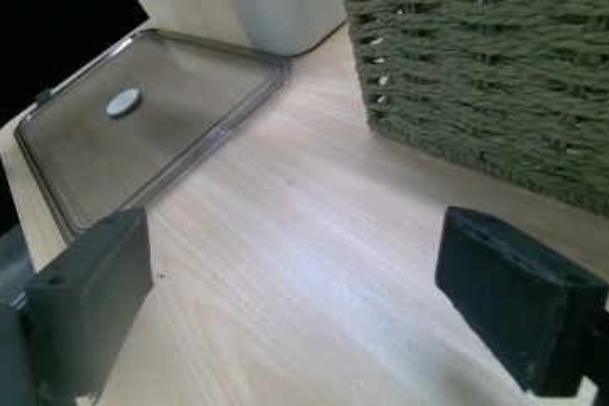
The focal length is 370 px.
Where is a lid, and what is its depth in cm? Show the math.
Position in the image: (141, 115)
Opposite edges: (44, 193), (233, 47)
Span in the image = sqrt((233 - 44)**2 + (193 - 47)**2) = 239 px
Actual span ~ 20.3 cm
Distance from the camera = focal length * actual span / span in the image = 370 * 20.3 / 239 = 31.4 cm
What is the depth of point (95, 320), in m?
0.068
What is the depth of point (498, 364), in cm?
11.7
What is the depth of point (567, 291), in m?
0.061
